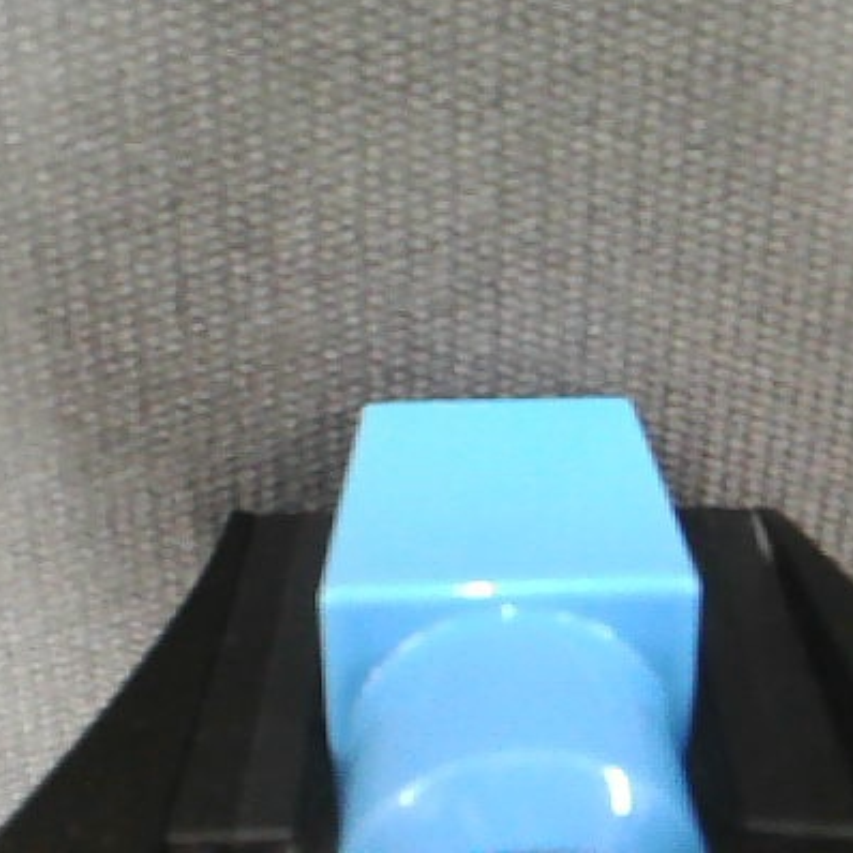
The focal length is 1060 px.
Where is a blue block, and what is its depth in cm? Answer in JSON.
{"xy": [513, 590], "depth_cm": 8.3}
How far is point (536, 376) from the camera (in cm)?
11.8
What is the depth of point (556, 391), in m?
0.118
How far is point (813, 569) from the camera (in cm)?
9.9
